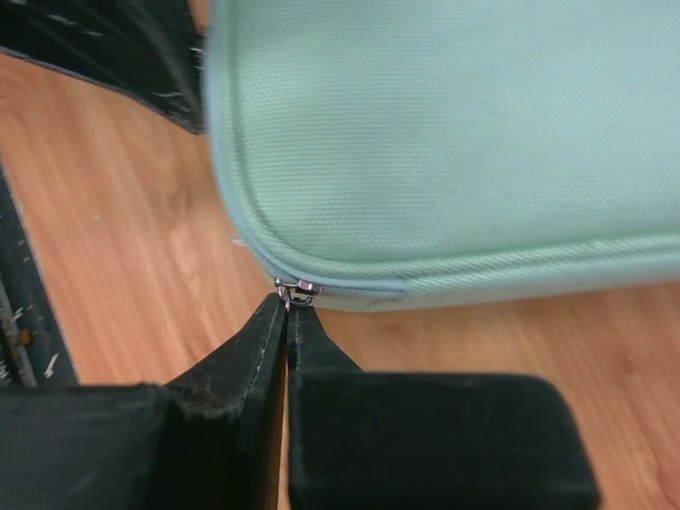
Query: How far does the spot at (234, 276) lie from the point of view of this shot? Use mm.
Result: about 234 mm
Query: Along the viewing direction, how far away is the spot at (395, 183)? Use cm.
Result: about 14.0 cm
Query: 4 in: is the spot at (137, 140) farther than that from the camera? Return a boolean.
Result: true
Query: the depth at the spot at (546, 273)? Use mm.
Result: about 132 mm
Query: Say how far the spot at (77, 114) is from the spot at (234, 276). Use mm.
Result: about 127 mm
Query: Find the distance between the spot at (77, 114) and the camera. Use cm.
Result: about 24.0 cm
